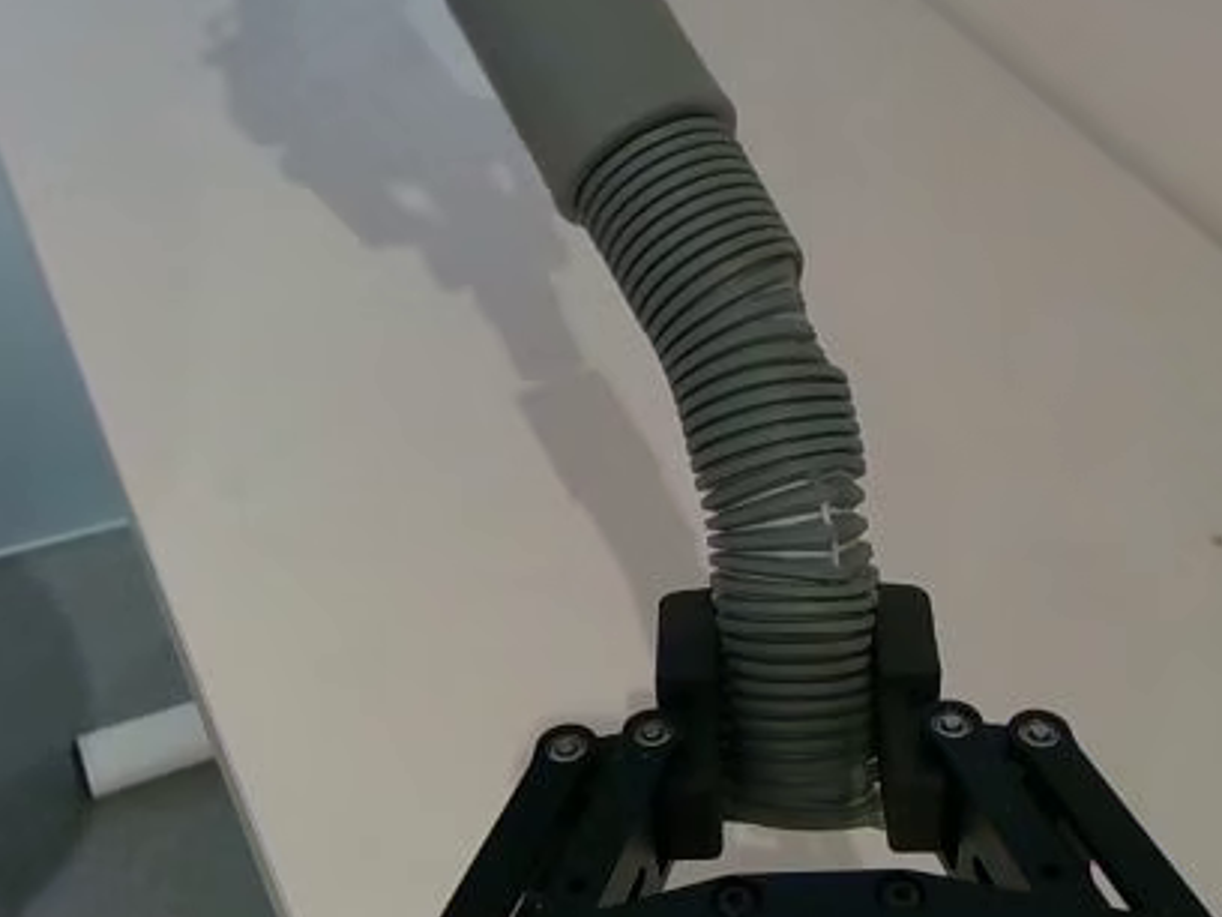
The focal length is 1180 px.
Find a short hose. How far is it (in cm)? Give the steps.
Position in the image: (693, 238)
Endpoints: (667, 121), (847, 826)
Span in pixels = sqrt((847 - 667)^2 + (826 - 121)^2) = 728 px
True span ≈ 10.6 cm
Distance = focal length * true span / span in pixels = 1180 * 10.6 / 728 = 17.2 cm
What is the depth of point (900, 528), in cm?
36.1
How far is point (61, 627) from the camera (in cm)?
102.2
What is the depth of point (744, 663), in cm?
16.9
